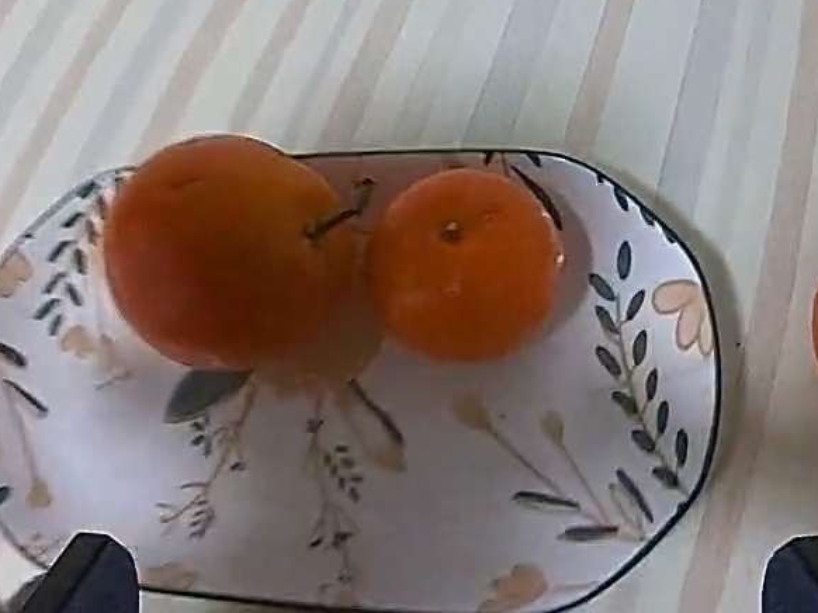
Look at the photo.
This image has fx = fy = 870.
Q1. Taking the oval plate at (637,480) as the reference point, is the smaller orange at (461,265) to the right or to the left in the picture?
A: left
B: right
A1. A

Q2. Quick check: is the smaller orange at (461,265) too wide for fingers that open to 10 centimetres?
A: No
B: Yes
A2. A

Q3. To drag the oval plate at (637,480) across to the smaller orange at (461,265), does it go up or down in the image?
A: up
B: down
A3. A

